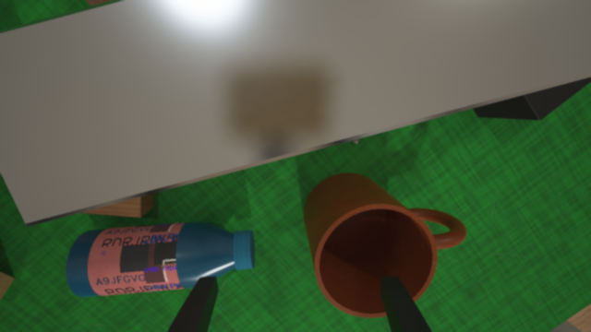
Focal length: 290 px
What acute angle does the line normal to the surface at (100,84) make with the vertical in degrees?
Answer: 0
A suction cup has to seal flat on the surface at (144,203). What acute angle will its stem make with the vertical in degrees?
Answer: 88
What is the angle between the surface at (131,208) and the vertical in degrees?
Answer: 90
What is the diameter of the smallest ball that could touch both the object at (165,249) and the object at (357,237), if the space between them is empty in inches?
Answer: 1.7
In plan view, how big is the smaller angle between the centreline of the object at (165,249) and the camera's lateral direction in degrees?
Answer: 4
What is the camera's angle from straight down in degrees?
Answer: 12
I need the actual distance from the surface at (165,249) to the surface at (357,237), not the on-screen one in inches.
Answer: 6.2
